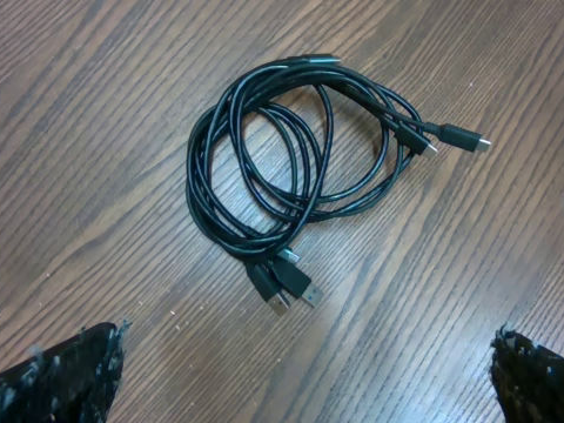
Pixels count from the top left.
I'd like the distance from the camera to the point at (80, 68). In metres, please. ~0.294 m
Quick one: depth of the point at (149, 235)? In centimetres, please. ~27.7 cm
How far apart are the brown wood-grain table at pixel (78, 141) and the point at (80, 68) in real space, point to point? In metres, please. ~0.056 m
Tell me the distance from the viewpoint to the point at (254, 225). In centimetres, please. ~27.9 cm
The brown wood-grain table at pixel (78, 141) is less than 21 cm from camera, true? no
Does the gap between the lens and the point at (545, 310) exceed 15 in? no
